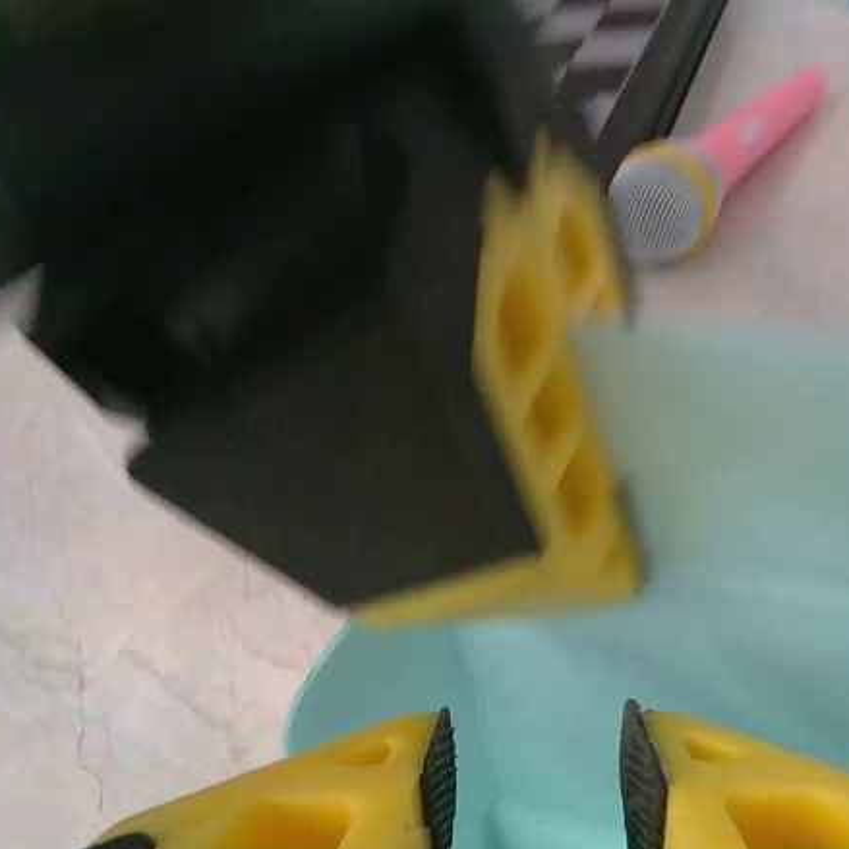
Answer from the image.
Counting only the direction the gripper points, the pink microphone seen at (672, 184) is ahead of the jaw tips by 0.288 metres.
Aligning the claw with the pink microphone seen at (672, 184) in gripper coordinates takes 0.061 metres right and 0.036 metres up.
